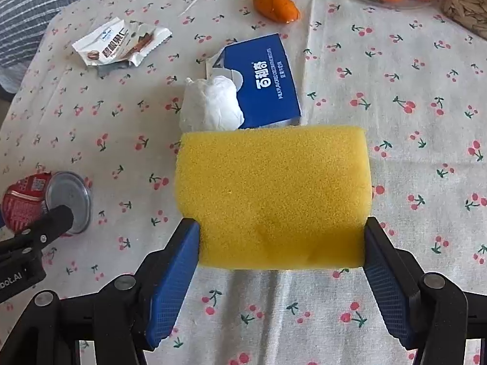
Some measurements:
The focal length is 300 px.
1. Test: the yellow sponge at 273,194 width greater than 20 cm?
No.
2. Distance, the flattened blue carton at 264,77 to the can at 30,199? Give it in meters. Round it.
Roughly 0.22 m.
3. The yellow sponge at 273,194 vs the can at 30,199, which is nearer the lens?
The yellow sponge.
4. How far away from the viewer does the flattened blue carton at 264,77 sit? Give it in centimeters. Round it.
Roughly 21 cm.
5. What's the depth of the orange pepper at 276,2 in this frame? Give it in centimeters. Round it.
Roughly 25 cm.
